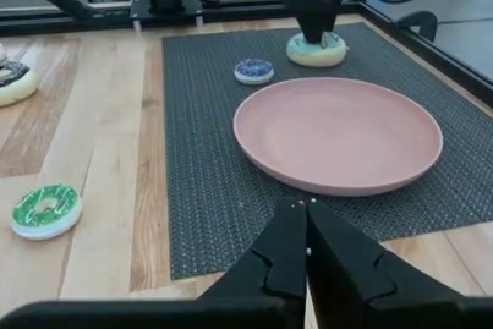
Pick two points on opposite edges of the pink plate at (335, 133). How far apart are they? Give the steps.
Physical span ≈ 18.6 cm
Edges: (236, 137), (442, 137)
Apparent span = 442 - 236 = 206 px
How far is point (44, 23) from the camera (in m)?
0.662
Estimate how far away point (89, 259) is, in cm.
28.0
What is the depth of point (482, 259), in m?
0.281
